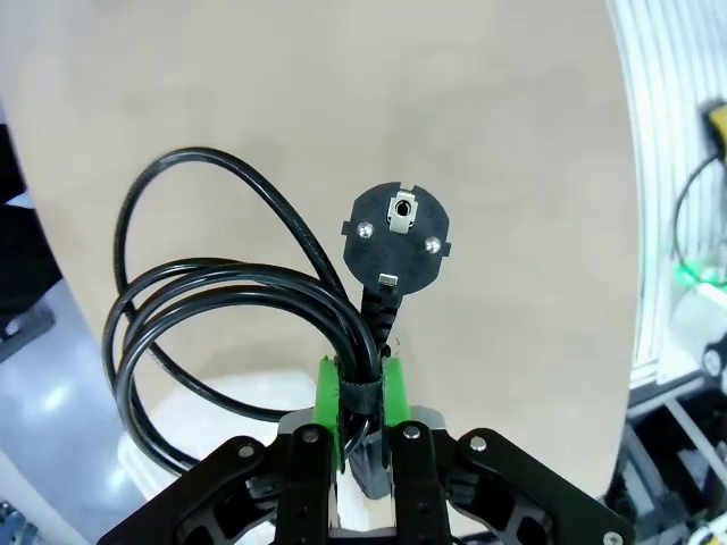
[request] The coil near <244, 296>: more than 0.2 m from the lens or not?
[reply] no
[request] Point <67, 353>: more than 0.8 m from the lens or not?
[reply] yes
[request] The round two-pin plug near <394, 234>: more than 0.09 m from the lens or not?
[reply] yes
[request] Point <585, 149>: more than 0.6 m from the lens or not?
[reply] no
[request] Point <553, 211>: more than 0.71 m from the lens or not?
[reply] no
